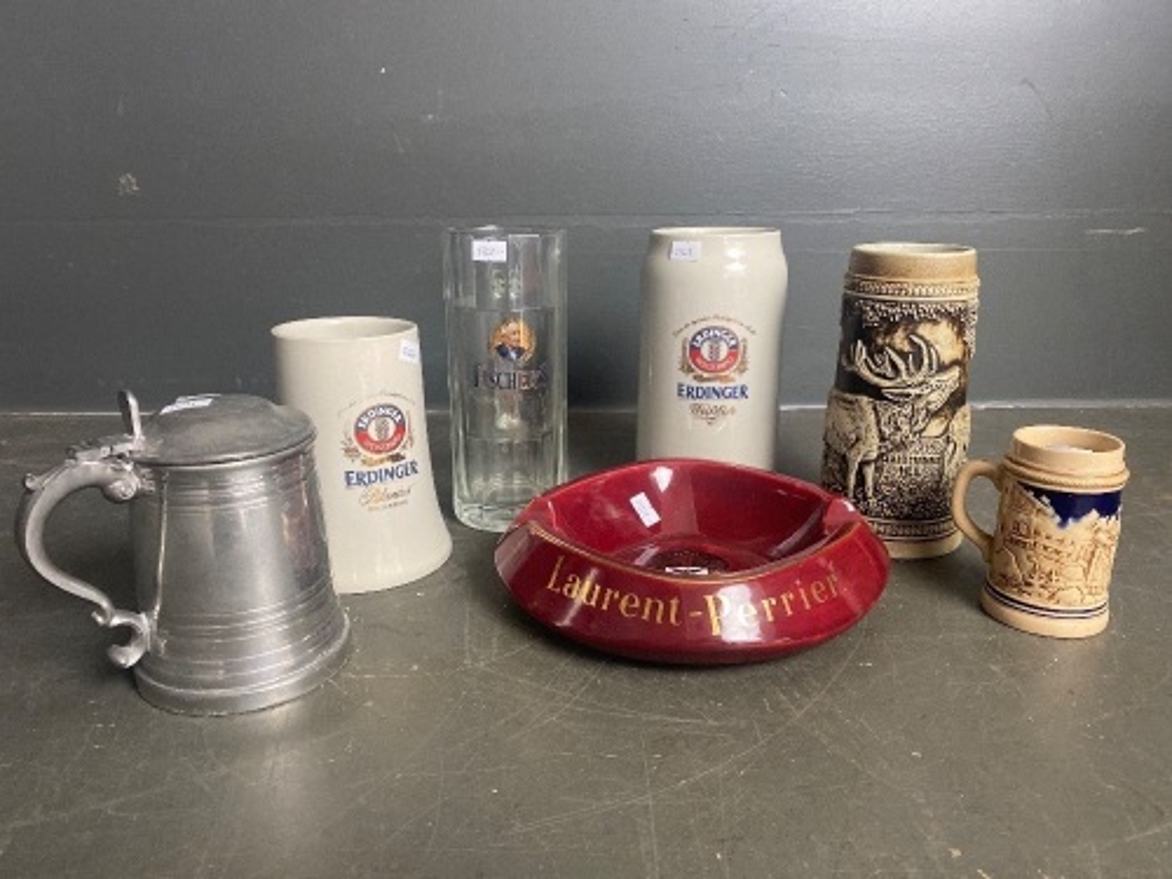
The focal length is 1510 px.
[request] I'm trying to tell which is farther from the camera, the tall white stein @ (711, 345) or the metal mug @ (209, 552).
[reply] The tall white stein
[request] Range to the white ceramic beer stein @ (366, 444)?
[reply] 86.1 cm
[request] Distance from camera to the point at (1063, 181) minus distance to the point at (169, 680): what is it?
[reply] 42.7 cm
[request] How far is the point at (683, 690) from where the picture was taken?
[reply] 78.1 cm
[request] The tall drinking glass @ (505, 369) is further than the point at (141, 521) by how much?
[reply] 20.7 cm
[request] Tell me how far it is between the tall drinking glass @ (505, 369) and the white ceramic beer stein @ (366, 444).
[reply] 13.7 cm
